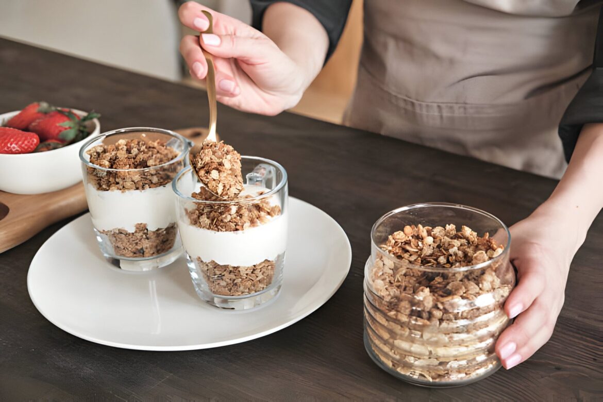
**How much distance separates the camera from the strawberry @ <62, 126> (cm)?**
around 90.4 centimeters

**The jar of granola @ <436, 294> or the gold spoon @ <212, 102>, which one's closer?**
the jar of granola

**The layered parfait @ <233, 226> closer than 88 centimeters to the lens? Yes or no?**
yes

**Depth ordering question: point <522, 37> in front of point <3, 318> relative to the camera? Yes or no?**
no

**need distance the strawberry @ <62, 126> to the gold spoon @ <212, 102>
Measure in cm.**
around 20.0 centimeters

